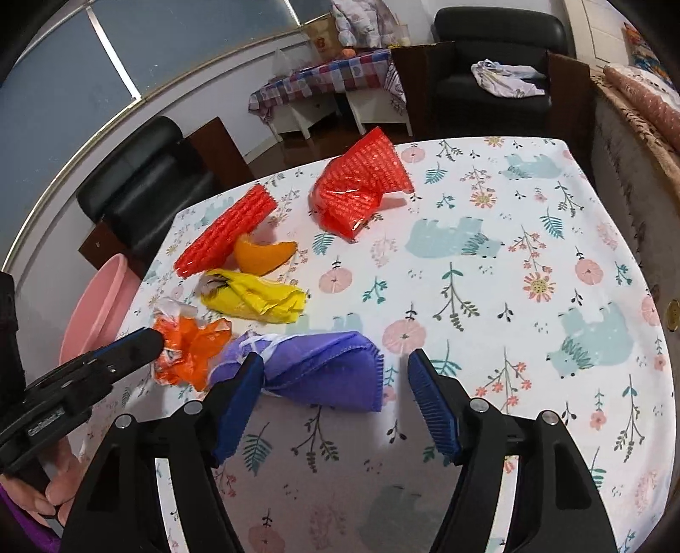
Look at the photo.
> Answer this for the image: point column 245, row 257 closer to the camera than point column 339, row 104? Yes or no?
Yes
> i need the depth for the yellow wrapper at pixel column 259, row 298
Measure in cm. No need to be exact. Answer in a sentence.
The camera's distance to the yellow wrapper at pixel column 259, row 298 comes out to 15cm.
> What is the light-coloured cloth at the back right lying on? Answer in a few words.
A black armchair
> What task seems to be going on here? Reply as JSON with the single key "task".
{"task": "clearing wrappers and scraps off a table"}
> Looking at this photo, would you say the orange peel at pixel column 264, row 255 is nearer to the camera than point column 194, row 196? Yes or no?
Yes
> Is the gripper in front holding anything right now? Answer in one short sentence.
No, its jaws are open and not holding anything.
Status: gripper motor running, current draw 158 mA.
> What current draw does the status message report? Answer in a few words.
158 mA
